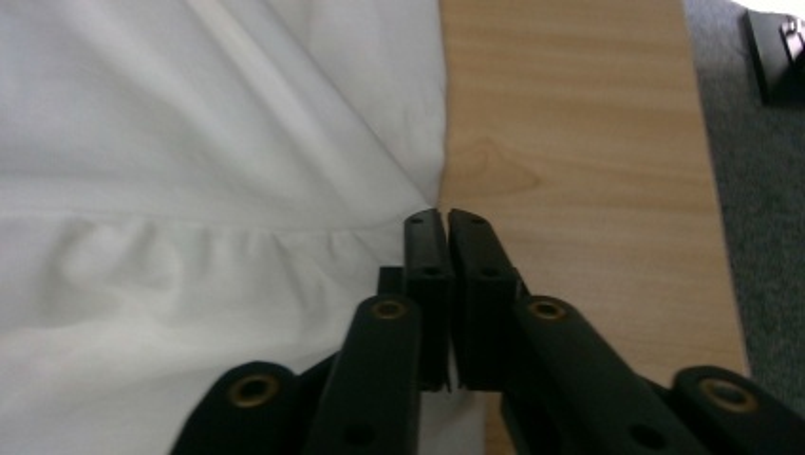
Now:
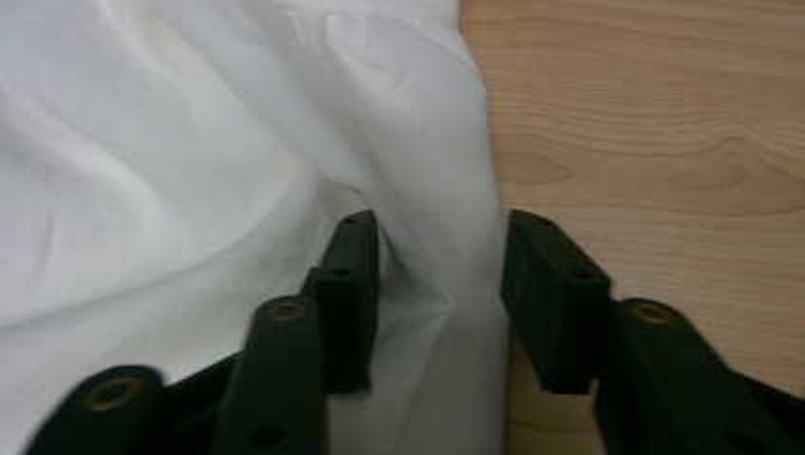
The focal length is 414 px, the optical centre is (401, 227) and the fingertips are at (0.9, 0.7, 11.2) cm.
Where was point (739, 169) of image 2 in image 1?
[484, 163]
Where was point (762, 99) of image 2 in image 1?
[510, 110]
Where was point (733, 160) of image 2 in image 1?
[482, 156]
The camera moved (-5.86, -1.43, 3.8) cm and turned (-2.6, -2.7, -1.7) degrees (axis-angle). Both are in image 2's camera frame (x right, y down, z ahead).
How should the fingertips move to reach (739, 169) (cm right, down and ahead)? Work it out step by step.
Same point in image 1: (484, 163)
Lens distortion: small
Without the rotation = (484, 163) rotated by (2.6, 2.7, 1.7) degrees = (507, 146)
Parallax in x = 507 - 739 = -232 px
Pixels from centre = 507 - 401 = 106 px
Depth = (focal length * move right - pixels from centre * move ahead) / parallax = (414 * (-5.86) - 106 * 3.8) / (-232) = (-2426.04 - 402.8) / (-232) = -2828.84 / (-232) = 12.2 cm
Right of the camera = (x - centre x) * depth / focal length = (739 - 401) * 12.2 / 414 = 10.0 cm
Down from the camera = (y - centre y) * depth / focal length = (169 - 227) * 12.2 / 414 = -1.7 cm
Offset = (right, down, depth) - fingertips = (10.0, -1.7, 12.2) - (0.9, 0.7, 11.2) = (9.1, -2.4, 1.0) cm
Would the fingertips close on that exact spot? no
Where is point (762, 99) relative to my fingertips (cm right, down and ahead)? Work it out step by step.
Same point in image 1: (510, 110)
Lens distortion: small
Without the rotation = (510, 110) rotated by (2.6, 2.7, 1.7) degrees = (537, 91)
Parallax in x = 537 - 762 = -225 px
Pixels from centre = 537 - 401 = 136 px
Depth = (focal length * move right - pixels from centre * move ahead) / parallax = (414 * (-5.86) - 136 * 3.8) / (-225) = (-2426.04 - 516.8) / (-225) = -2942.84 / (-225) = 13.1 cm
Right of the camera = (x - centre x) * depth / focal length = (762 - 401) * 13.1 / 414 = 11.4 cm
Down from the camera = (y - centre y) * depth / focal length = (99 - 227) * 13.1 / 414 = -4.1 cm
Offset = (right, down, depth) - fingertips = (11.4, -4.1, 13.1) - (0.9, 0.7, 11.2) = (10.5, -4.8, 1.9) cm
Would the fingertips close on that exact spot? no
